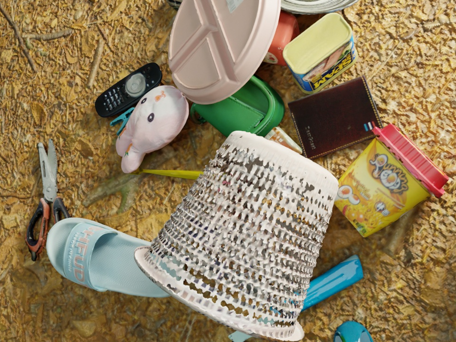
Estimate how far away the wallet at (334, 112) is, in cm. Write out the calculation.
Edge pixels: (297, 133), (375, 104)
True size parallel to the image plane ≈ 12.3 cm
Apparent size = √((375 - 297)² + (133 - 104)²) = 83 px
Focal length ≈ 440 px
Distance from the camera = focal length · true size / apparent size = 440 · 12.3 / 83 = 65.2 cm
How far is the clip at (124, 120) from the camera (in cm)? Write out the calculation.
Edge pixels: (134, 107), (116, 134)
True size parallel to the image plane ≈ 5.6 cm
Apparent size = √((134 - 116)² + (134 - 107)²) = 32 px
Distance from the camera = focal length · true size / apparent size = 440 · 5.6 / 32 = 77.0 cm
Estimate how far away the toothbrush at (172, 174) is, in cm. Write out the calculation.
Edge pixels: (132, 172), (199, 175)
True size parallel to the image plane ≈ 10.9 cm
Apparent size = √((199 - 132)² + (175 - 172)²) = 67 px
Distance from the camera = focal length · true size / apparent size = 440 · 10.9 / 67 = 71.6 cm
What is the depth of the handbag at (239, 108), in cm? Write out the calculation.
Edge pixels: (197, 123), (273, 88)
True size parallel to the image plane ≈ 12.8 cm
Apparent size = √((273 - 197)² + (123 - 88)²) = 84 px
Distance from the camera = focal length · true size / apparent size = 440 · 12.8 / 84 = 67.0 cm
